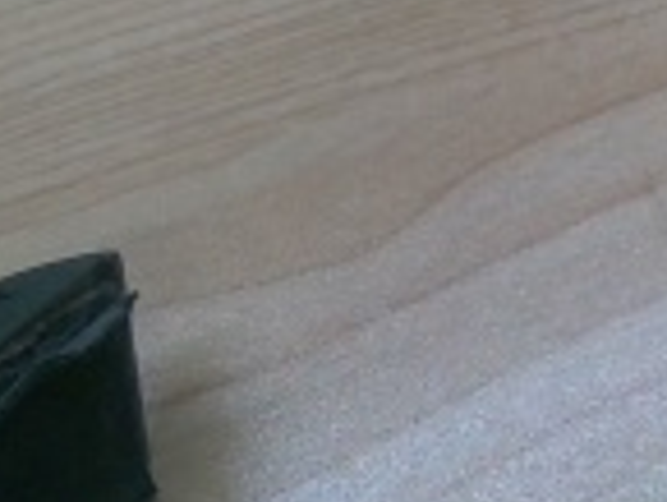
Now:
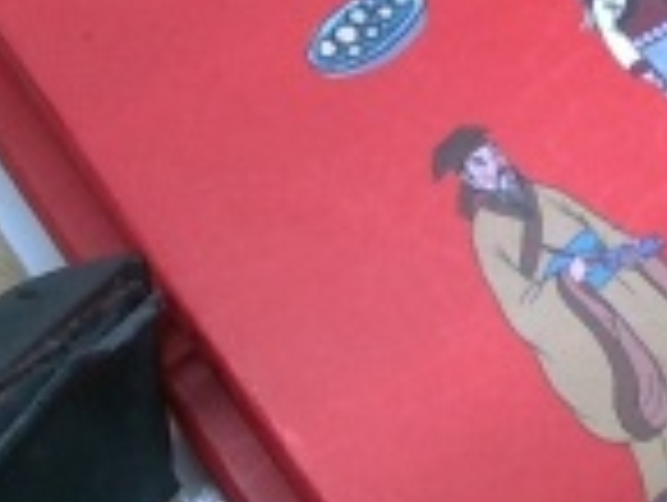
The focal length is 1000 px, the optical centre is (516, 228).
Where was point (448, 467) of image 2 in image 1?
out of view
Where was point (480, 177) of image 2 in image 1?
out of view
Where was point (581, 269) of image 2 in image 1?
out of view
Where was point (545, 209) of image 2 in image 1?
out of view
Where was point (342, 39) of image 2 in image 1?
out of view
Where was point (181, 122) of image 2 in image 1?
out of view
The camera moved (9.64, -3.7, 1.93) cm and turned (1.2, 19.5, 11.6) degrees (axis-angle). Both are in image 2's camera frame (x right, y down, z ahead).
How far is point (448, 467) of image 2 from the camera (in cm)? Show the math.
Same point in image 1: out of view, so can't triangulate
Estimated depth ≈ 7.8 cm
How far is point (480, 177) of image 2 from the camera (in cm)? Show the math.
Same point in image 1: out of view, so can't triangulate
Estimated depth ≈ 9.1 cm
